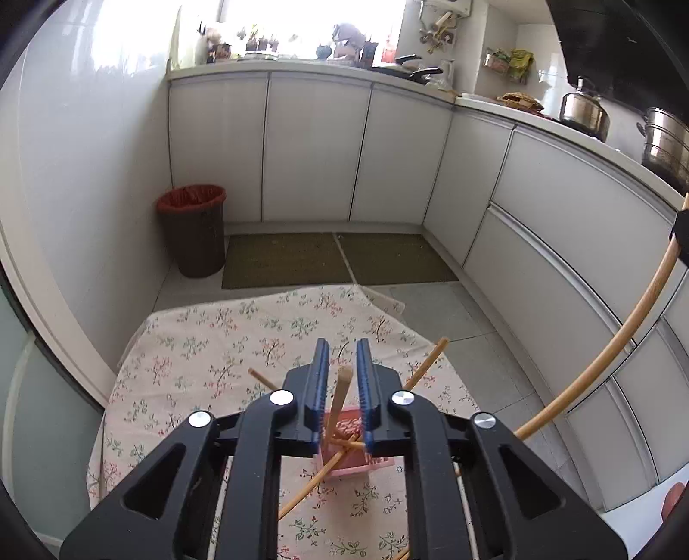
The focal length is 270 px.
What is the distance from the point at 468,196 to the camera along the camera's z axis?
97.7cm

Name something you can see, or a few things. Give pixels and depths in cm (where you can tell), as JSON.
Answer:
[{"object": "red liner", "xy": [192, 195], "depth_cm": 87.9}, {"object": "floral tablecloth", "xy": [202, 344], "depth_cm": 40.2}, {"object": "pink perforated holder", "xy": [357, 456]}]

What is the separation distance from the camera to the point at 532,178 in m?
0.65

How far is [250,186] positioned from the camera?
1.01 m

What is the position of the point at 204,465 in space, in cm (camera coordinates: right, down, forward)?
(-3.5, 4.6, 4.7)

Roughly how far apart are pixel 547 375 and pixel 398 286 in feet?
2.20

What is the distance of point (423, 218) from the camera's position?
132.6 cm

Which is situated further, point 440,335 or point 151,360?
point 440,335

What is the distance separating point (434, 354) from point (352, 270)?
2.816ft

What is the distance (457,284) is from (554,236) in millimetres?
548

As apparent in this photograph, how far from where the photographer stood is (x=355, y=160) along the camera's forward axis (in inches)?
41.04

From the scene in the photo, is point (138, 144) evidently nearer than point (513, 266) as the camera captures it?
Yes

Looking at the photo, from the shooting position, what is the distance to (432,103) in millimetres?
920

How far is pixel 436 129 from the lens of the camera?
39.59 inches

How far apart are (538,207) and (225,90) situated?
1.16m

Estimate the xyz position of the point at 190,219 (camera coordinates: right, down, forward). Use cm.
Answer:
(-50.3, -20.4, 74.8)

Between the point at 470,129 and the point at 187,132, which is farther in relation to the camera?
the point at 470,129

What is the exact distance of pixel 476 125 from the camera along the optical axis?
848mm
